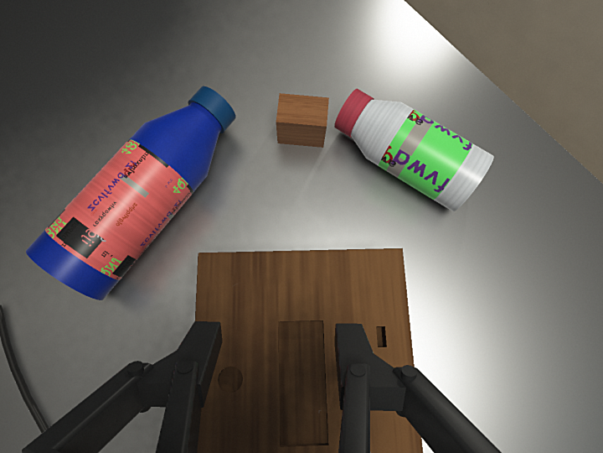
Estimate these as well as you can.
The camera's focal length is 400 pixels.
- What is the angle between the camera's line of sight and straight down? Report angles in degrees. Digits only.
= 16
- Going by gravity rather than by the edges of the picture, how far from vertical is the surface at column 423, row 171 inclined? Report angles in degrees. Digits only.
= 35
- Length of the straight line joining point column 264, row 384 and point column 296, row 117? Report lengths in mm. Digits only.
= 166
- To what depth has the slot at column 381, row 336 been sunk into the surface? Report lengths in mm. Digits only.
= 10
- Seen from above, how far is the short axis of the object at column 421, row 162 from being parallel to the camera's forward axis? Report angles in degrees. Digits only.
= 34
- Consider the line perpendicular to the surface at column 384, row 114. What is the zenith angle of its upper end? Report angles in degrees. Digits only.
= 24
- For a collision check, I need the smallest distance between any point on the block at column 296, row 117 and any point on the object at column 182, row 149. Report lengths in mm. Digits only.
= 28
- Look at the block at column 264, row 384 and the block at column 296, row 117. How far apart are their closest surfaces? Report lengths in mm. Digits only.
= 87
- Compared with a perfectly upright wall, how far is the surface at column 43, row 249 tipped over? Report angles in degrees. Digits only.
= 75
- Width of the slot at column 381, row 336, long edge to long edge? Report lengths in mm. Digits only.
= 5
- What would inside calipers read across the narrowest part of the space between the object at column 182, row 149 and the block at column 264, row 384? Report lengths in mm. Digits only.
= 36
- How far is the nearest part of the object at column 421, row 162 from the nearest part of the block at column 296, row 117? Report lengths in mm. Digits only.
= 6
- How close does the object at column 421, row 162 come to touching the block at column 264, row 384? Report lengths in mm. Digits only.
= 51
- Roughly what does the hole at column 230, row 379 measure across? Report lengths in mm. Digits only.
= 13
